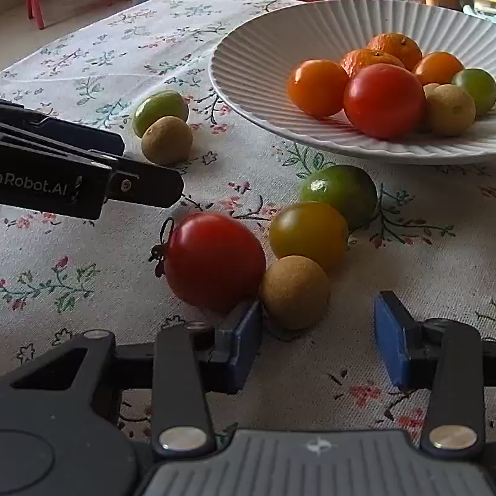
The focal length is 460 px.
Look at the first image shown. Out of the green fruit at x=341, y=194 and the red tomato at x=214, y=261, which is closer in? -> The red tomato
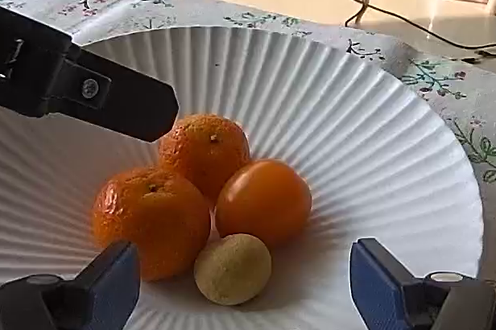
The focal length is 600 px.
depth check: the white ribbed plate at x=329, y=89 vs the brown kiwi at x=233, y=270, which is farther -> The white ribbed plate
